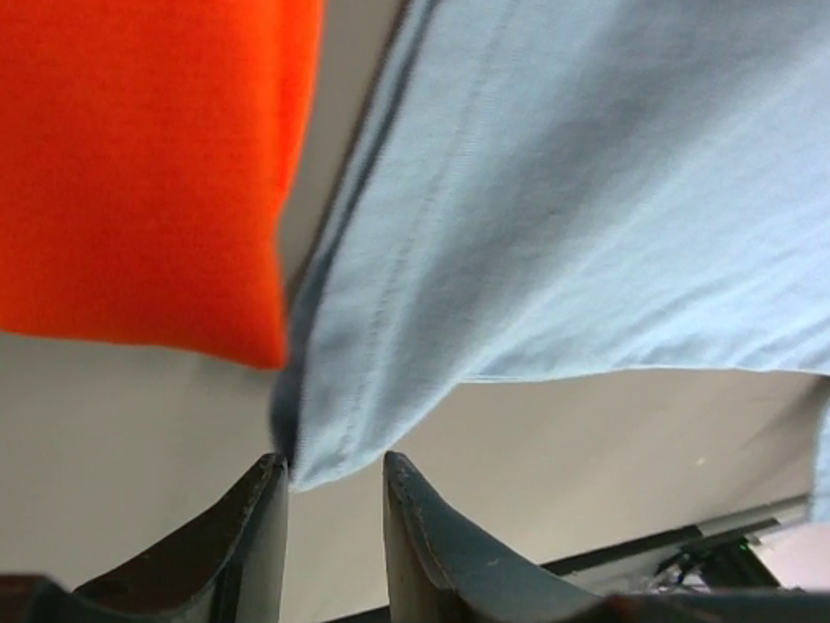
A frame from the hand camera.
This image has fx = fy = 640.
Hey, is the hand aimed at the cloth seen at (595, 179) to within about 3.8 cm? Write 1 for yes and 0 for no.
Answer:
0
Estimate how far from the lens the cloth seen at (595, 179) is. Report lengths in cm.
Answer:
~14.6 cm
